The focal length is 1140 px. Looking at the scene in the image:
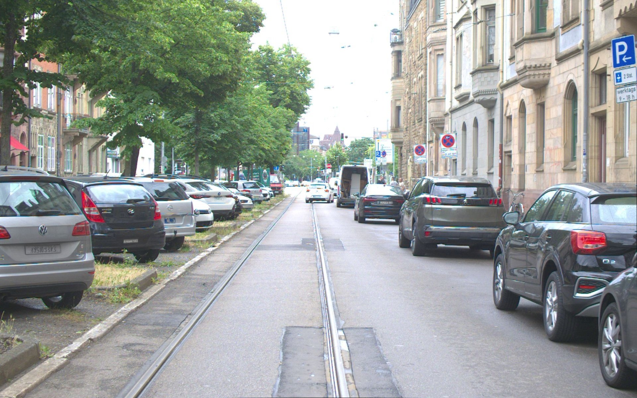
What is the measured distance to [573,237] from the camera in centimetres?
1047

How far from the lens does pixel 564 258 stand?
33.9ft

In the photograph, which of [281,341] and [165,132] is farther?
[165,132]

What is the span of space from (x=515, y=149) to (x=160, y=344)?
2932 cm

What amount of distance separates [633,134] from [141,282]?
46.3 feet

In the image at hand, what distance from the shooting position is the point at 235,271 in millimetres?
18259

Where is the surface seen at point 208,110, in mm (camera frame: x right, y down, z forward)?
(-4235, -3280, 44619)

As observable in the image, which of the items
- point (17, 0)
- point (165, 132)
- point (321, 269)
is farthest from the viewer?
point (165, 132)

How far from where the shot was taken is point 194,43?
2760 cm

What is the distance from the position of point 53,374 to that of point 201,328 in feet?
9.66

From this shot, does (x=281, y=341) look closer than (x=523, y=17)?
Yes

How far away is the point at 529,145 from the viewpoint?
36.0m

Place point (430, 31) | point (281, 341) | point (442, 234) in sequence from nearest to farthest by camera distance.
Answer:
point (281, 341) < point (442, 234) < point (430, 31)

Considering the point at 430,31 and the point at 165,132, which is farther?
the point at 430,31

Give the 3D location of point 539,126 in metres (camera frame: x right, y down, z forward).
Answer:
(6.71, -2.03, 34.14)

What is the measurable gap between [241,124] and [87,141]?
96.5 feet

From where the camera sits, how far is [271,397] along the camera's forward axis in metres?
7.71

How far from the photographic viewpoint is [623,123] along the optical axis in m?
24.8

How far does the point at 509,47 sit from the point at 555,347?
1194 inches

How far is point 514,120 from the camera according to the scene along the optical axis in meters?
38.7

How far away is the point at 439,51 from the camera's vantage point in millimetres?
62686

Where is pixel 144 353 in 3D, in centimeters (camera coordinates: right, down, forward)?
(-147, 135, 970)

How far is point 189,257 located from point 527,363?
1148cm
